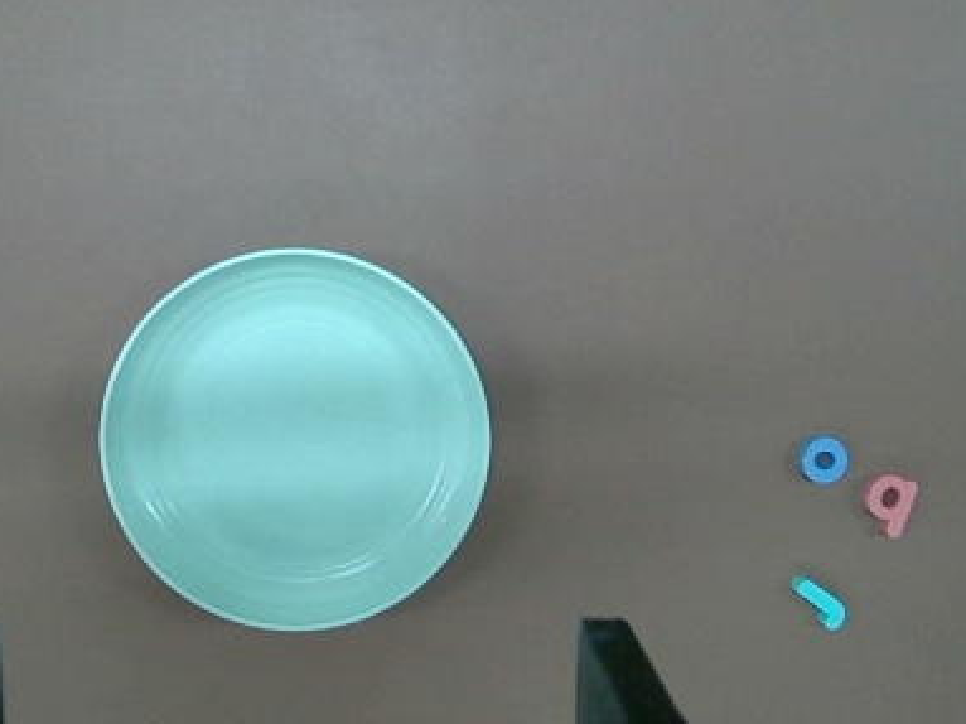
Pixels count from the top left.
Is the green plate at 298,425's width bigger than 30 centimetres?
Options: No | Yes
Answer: No
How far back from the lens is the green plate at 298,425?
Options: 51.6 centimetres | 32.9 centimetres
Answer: 51.6 centimetres
